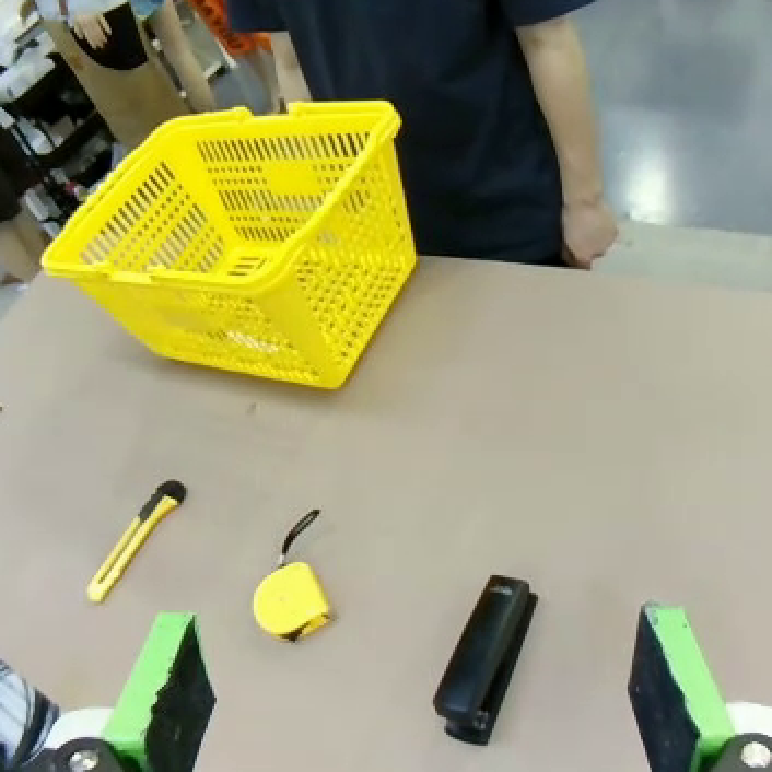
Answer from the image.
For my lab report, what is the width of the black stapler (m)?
0.04 meters

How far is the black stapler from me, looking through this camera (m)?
0.52 meters

